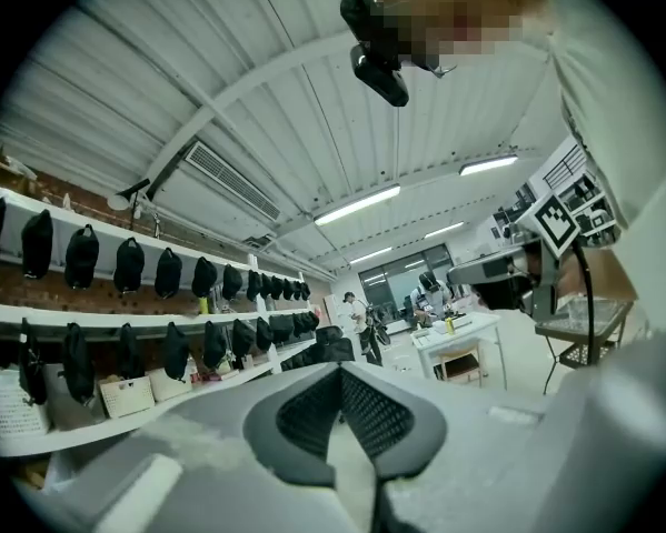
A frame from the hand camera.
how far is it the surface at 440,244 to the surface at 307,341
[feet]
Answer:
15.5 ft
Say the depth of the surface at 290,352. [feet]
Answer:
4.9 ft
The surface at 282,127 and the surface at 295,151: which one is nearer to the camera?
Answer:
the surface at 282,127
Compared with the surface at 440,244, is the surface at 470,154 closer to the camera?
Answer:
yes
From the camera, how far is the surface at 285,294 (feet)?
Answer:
6.0 ft
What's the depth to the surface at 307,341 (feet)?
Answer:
6.4 ft
